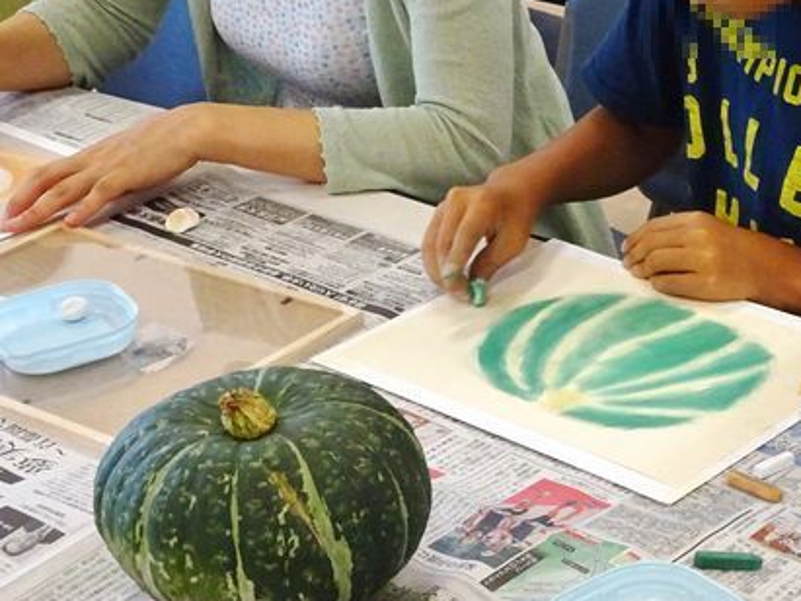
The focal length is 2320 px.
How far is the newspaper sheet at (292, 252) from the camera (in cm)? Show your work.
Endpoints: (140, 200), (434, 295)
Actual size ≈ 23.4 cm
Size in the image = √((434 − 140)² + (295 − 200)²) = 309 px
Depth = focal length × actual size ÷ size in the image = 2320 × 23.4 ÷ 309 = 175.7 cm
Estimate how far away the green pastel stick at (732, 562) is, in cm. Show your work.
Endpoints: (692, 560), (762, 563)
Actual size ≈ 4.0 cm
Size in the image = √((762 − 692)² + (563 − 560)²) = 70 px
Depth = focal length × actual size ÷ size in the image = 2320 × 4.0 ÷ 70 = 132.6 cm
